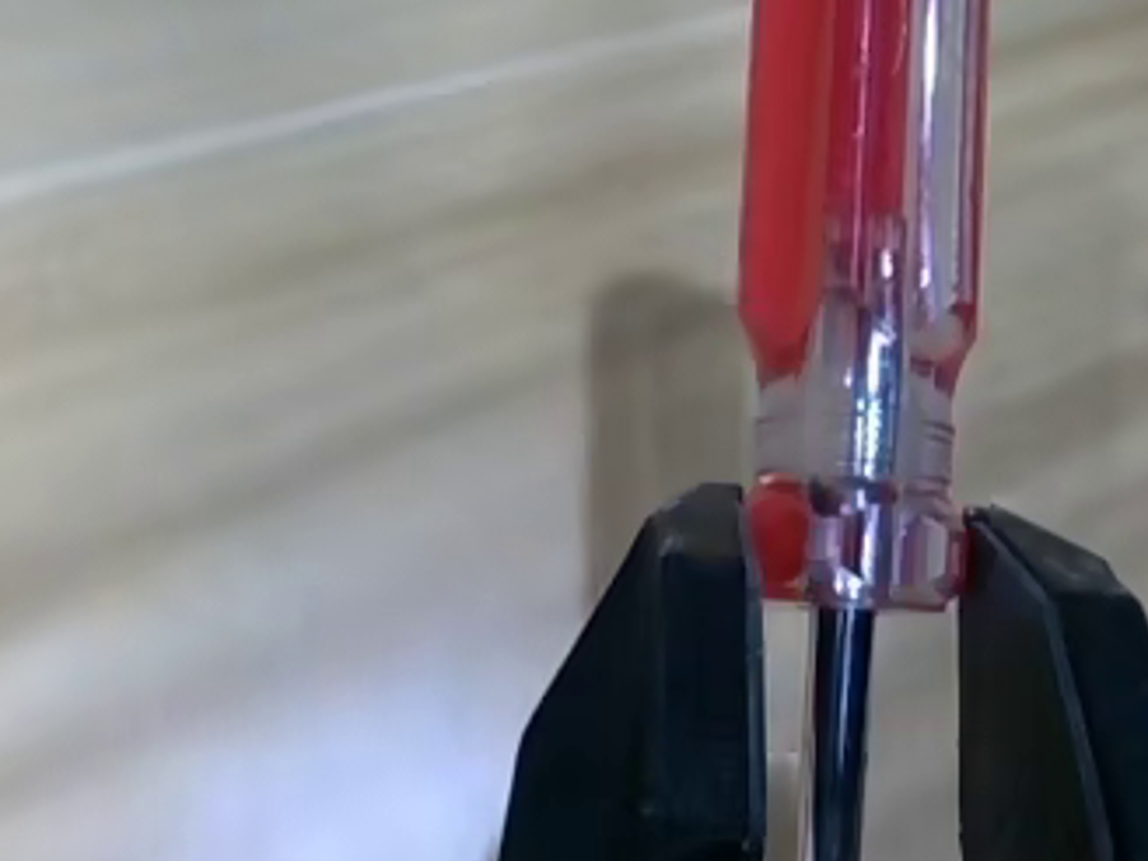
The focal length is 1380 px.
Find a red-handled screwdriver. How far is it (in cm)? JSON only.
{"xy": [859, 124], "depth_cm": 12.0}
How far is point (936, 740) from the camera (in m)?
0.177
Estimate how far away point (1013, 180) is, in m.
0.230
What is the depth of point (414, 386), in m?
0.192
